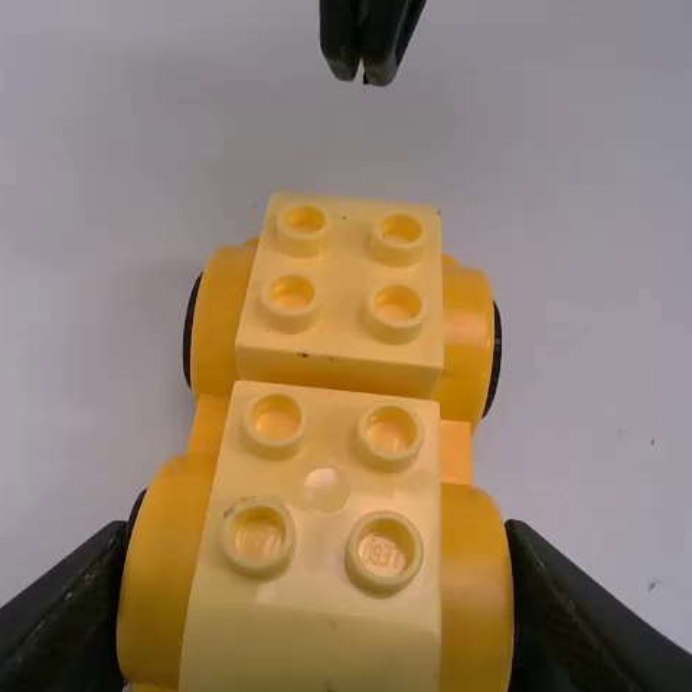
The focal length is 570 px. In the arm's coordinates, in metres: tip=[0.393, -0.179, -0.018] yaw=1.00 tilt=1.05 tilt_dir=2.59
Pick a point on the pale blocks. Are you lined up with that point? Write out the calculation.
Pale blocks: at (326, 493)
Spot straight below the gripper: (307, 555)
Offset right in the picture ≈ 0.003 m
Offset up in the picture ≈ 0.002 m
Picture right, in the arm's axes = (cos(yaw), sin(yaw)) = (cos(1.00), sin(1.00)) = (0.540, 0.841)
Picture up, in the arm's axes = (-sin(yaw), cos(yaw)) = (-0.841, 0.540)
Move = offset right × picture right + offset up × picture up = 0.003 × (0.540, 0.841) + 0.002 × (-0.841, 0.540) = (0.000, 0.004) m
Target = tip + move = (0.393, -0.179) + (0.000, 0.004) = (0.393, -0.175) m
Length of the move = √(0.000² + 0.004²) = 0.004 m
Lined up (within 0.02 m)? 0.004 < 0.02, so yes
